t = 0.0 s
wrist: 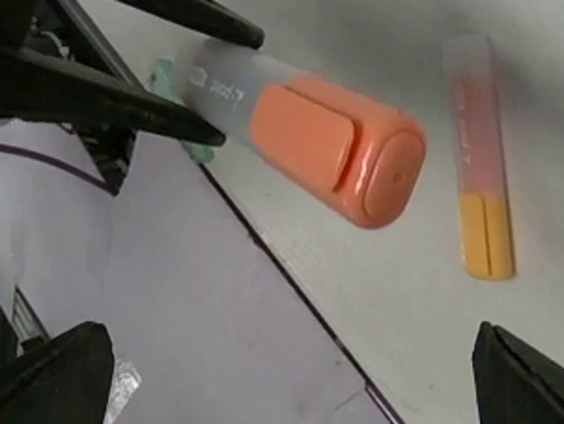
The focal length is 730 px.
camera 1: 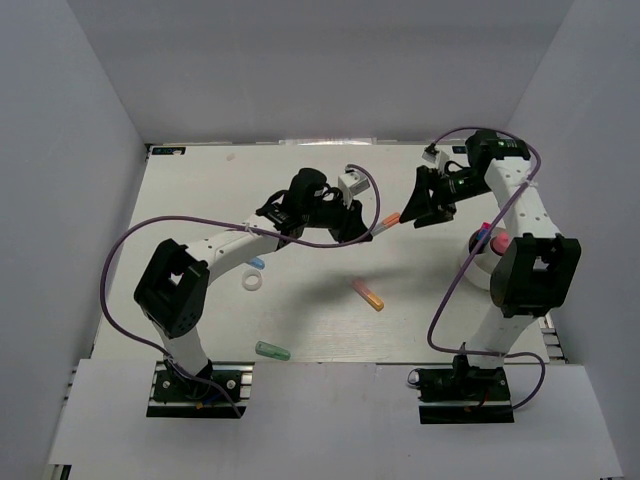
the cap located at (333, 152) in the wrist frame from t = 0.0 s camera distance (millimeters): 140
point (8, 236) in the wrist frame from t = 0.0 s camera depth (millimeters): 1018
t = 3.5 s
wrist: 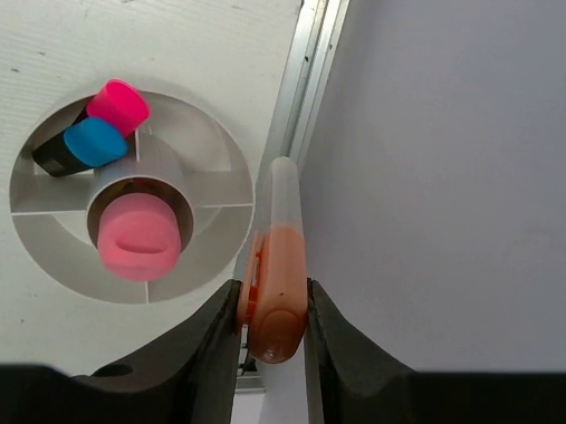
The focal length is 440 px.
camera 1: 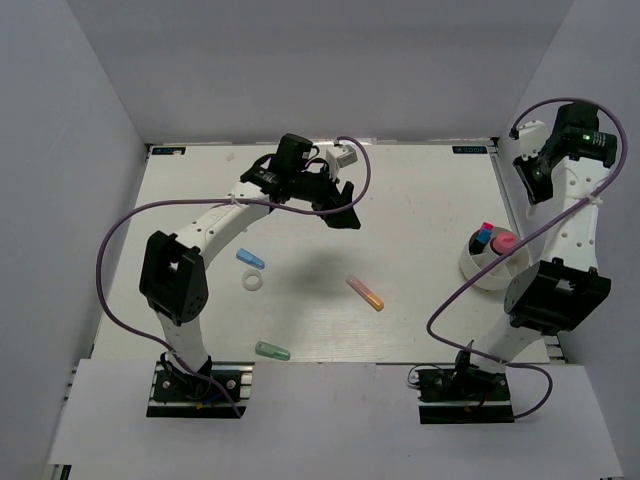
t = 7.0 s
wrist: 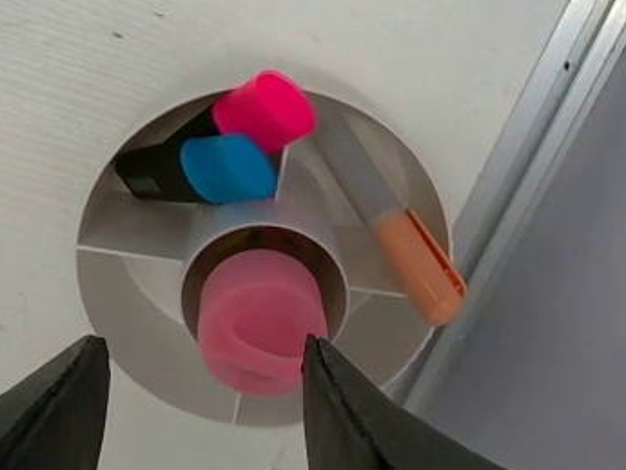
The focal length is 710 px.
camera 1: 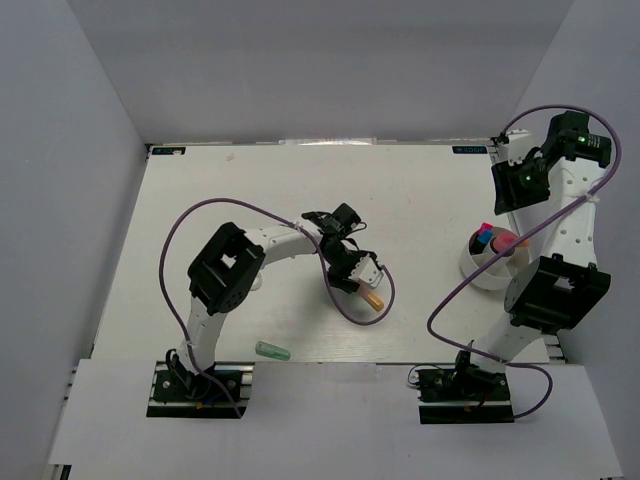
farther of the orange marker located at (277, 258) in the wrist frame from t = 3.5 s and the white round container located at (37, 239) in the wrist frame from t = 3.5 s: white round container
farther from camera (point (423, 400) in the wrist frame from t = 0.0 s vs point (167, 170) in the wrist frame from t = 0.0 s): point (167, 170) in the wrist frame from t = 0.0 s
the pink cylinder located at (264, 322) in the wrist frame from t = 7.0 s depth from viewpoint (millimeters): 220
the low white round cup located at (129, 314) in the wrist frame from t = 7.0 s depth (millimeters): 321
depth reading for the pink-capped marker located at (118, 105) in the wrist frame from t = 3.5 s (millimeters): 237
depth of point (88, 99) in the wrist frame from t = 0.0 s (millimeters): 196
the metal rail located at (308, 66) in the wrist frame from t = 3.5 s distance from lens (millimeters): 397
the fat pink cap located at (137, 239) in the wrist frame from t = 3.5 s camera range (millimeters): 222
